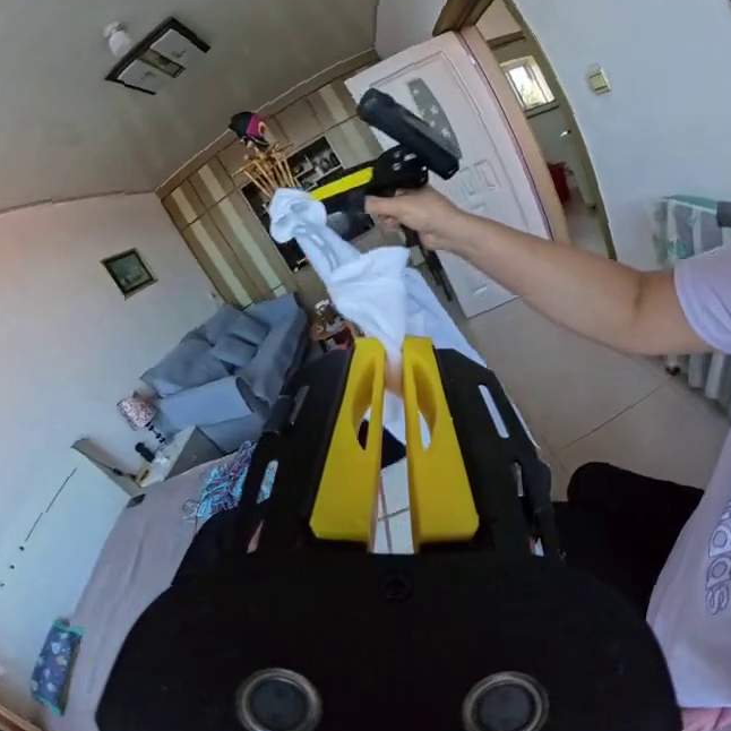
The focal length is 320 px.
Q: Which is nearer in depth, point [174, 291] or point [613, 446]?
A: Point [613, 446], by the look of it.
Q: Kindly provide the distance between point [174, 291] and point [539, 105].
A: It's about 17.6 ft.
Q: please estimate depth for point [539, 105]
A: About 10.1 ft.
